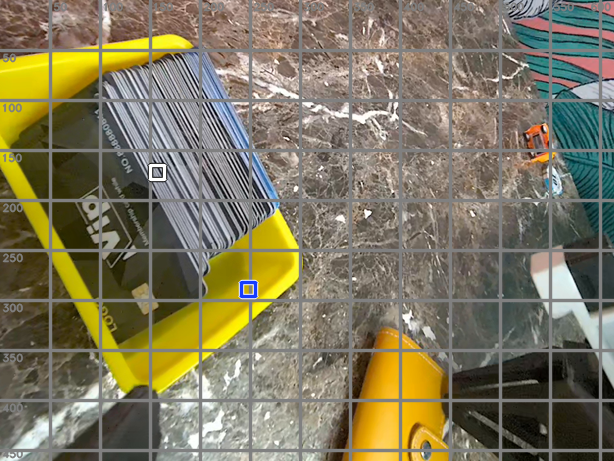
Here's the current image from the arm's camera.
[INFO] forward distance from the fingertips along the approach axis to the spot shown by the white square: 9.3 centimetres
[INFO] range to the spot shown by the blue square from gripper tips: 11.9 centimetres
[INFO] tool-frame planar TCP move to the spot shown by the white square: 7.9 centimetres left; 1.0 centimetres up
